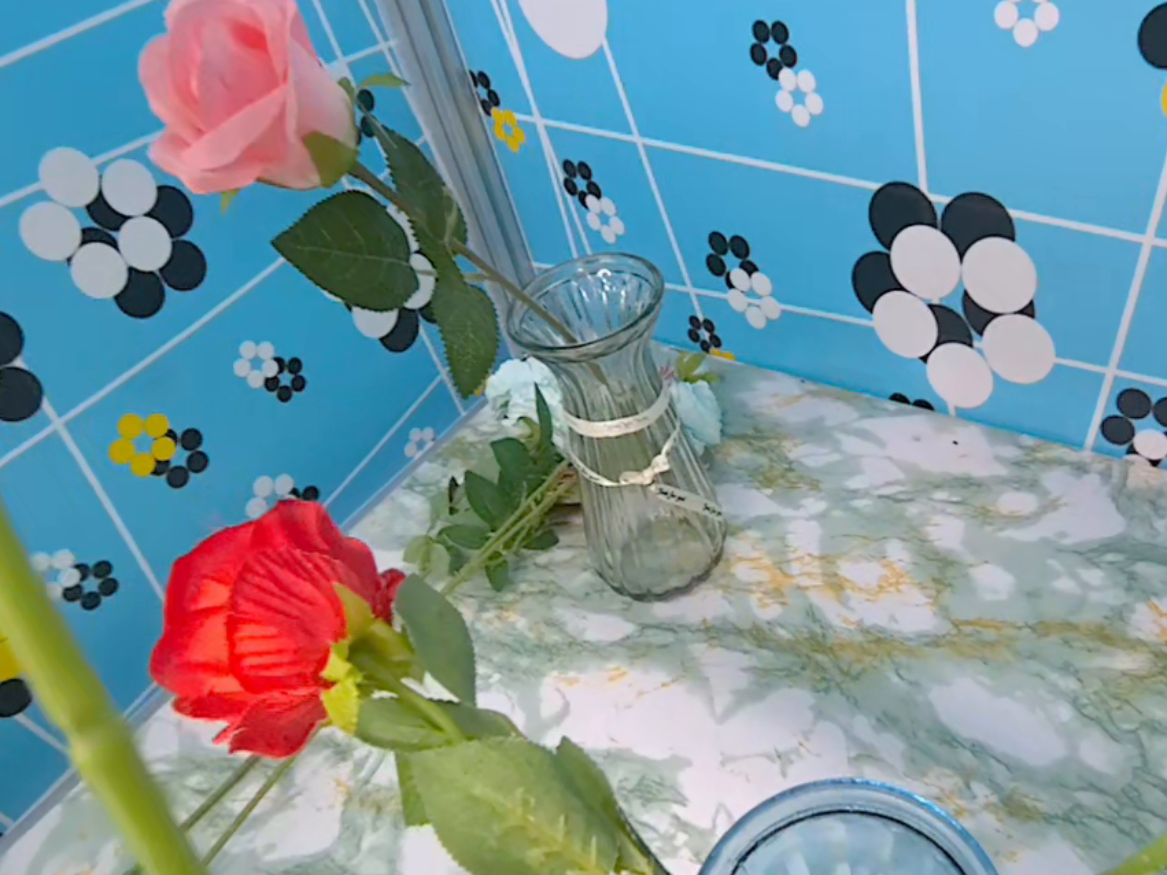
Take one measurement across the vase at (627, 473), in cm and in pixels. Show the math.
Actual size ≈ 22.8 cm
Edges: (573, 259), (659, 597)
Size in pixels = sqrt((659 - 573)^2 + (597 - 259)^2) = 349 px
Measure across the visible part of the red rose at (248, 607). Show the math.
Actual size ≈ 5.5 cm
Edges: (181, 558), (327, 665)
Size in pixels = sqrt((327 - 181)^2 + (665 - 558)^2) = 181 px
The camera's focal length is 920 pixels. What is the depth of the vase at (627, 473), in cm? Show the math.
Depth = focal length * actual size / size in pixels = 920 * 22.8 / 349 = 60.1 cm
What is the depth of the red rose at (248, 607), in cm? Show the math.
Depth = focal length * actual size / size in pixels = 920 * 5.5 / 181 = 28.0 cm
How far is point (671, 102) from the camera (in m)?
0.712
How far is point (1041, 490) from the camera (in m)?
0.699
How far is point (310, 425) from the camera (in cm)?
81.8
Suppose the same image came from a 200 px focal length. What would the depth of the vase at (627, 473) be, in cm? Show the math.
Depth = focal length * actual size / size in pixels = 200 * 22.8 / 349 = 13.1 cm
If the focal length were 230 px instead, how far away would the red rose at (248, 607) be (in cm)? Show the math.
Depth = focal length * actual size / size in pixels = 230 * 5.5 / 181 = 7.0 cm
